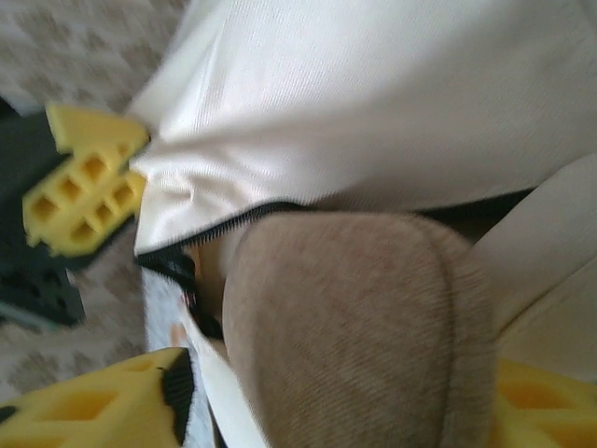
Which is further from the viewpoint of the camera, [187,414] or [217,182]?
[217,182]

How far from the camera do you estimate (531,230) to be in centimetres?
8.8

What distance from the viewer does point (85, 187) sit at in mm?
151

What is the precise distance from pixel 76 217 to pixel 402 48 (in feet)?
0.472

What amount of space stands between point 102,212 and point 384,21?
5.55 inches

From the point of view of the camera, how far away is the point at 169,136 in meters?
0.160

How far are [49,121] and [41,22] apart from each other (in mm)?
534

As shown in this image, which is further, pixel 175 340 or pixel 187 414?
pixel 175 340

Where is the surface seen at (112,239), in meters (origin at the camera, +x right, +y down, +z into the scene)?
(-0.090, 0.007, 0.173)

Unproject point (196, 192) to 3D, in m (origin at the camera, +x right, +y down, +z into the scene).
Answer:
(-0.041, -0.012, 0.143)

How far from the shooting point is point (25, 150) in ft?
0.455

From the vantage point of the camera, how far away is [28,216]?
0.139 metres

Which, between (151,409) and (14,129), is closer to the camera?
(151,409)

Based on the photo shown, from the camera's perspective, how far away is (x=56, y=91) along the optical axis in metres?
0.654

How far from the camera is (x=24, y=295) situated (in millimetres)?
154

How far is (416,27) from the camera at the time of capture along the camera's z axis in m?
0.112

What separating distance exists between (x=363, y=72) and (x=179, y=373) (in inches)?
4.14
